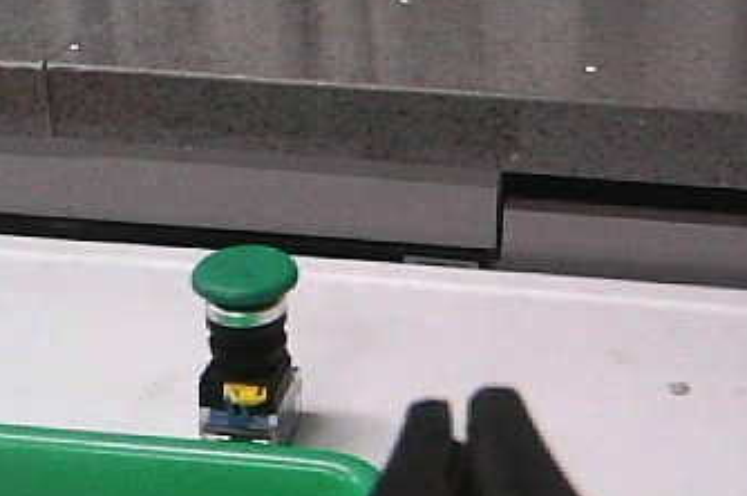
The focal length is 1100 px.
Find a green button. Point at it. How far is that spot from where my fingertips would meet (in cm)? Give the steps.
Where the fingertips would meet: at (482, 479), depth: about 11.7 cm
Green button: at (249, 275), depth: about 39.4 cm
Forward = object depth - fingertip depth = 39.4 - 11.7 = 27.7 cm
Right of the fingertips: about -7.6 cm
Down from the fingertips: about 0.3 cm
Total distance = sqrt(forward^2 + right^2 + down^2) = sqrt(27.7^2 + (-7.6)^2 + 0.3^2) = 28.7 cm
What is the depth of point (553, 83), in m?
0.534
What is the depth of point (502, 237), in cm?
56.9
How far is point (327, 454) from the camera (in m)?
0.381
